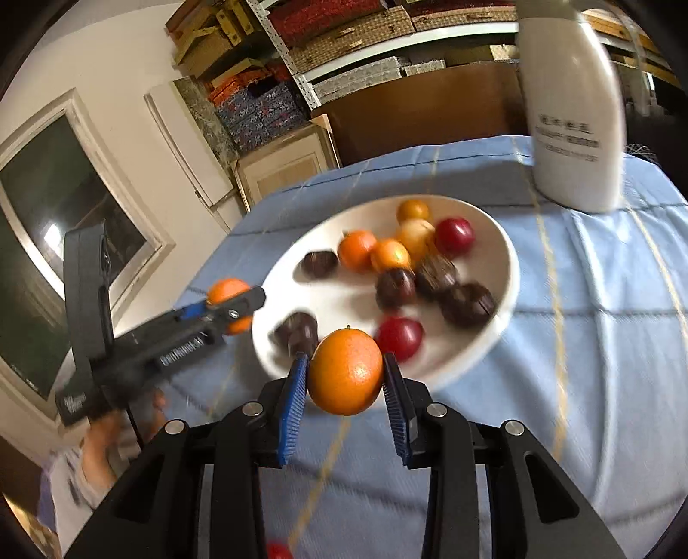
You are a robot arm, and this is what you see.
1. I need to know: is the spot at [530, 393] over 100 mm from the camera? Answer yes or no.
Yes
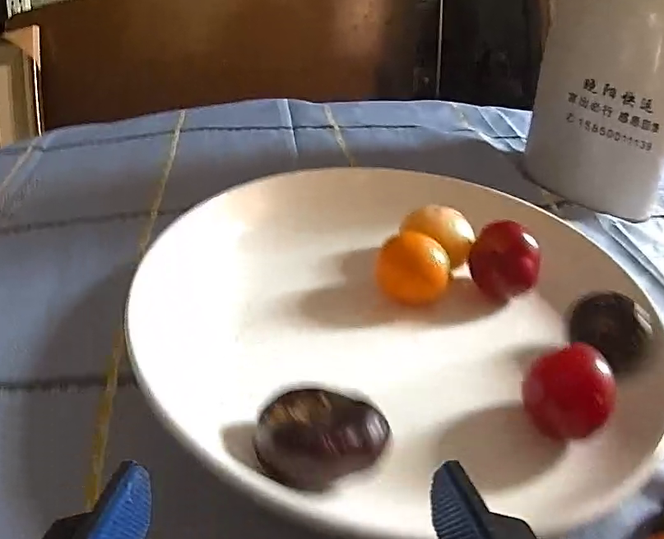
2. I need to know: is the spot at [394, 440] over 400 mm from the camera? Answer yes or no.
No
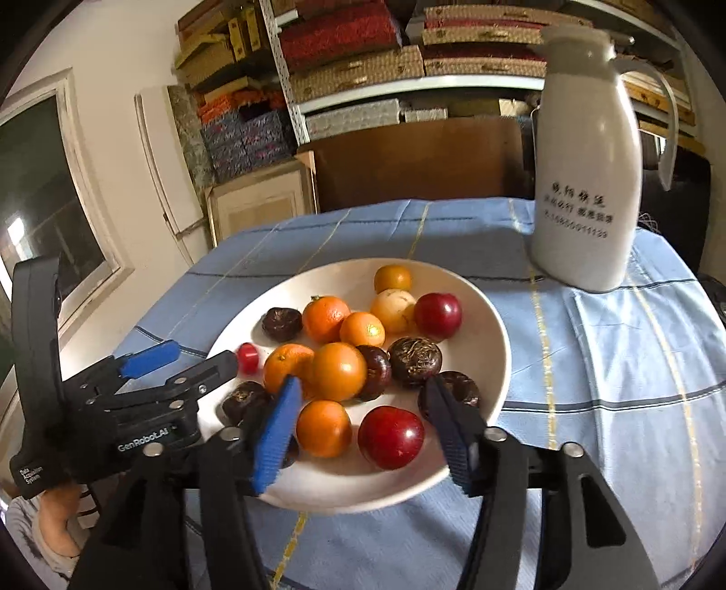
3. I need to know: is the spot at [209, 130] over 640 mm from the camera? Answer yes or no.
Yes
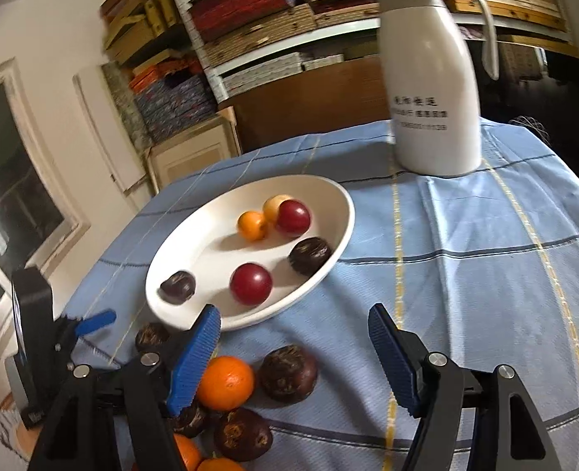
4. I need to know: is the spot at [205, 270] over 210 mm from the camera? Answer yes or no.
Yes
